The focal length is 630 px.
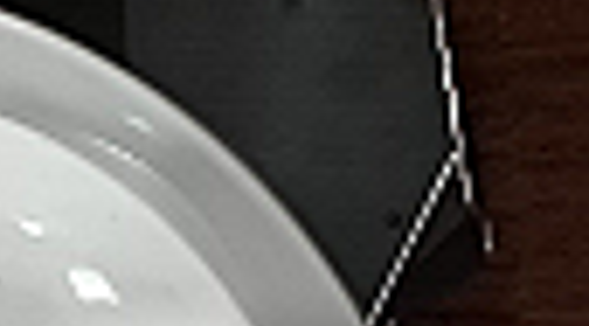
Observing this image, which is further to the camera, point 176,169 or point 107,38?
point 107,38

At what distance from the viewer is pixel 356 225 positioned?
400 mm

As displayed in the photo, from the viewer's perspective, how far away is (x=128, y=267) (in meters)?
0.143

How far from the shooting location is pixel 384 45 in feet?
1.380

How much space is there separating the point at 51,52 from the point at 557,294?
47.1cm

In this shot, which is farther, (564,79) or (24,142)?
(564,79)

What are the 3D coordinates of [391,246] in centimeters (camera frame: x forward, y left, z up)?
(39.4, -5.8, -5.1)

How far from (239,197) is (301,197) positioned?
289 millimetres

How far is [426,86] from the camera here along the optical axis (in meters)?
0.411

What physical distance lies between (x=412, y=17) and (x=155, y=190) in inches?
12.81

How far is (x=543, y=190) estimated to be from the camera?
487 millimetres

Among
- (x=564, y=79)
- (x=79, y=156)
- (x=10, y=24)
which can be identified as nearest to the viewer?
(x=10, y=24)

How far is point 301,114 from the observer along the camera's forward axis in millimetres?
422

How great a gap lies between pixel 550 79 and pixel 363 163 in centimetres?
17.2

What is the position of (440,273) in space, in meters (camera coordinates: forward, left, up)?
(0.435, -0.095, -0.074)

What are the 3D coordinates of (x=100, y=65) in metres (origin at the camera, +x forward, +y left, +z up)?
(0.117, 0.037, 0.019)

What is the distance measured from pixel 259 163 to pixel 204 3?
12.8cm

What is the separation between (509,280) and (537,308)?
0.033 metres

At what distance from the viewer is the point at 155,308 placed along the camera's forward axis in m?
0.142

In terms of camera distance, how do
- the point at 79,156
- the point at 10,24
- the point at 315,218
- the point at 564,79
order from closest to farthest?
the point at 10,24 < the point at 79,156 < the point at 315,218 < the point at 564,79

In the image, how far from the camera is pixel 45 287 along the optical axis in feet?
0.497

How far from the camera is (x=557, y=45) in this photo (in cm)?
48.5

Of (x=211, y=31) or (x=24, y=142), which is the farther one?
(x=211, y=31)
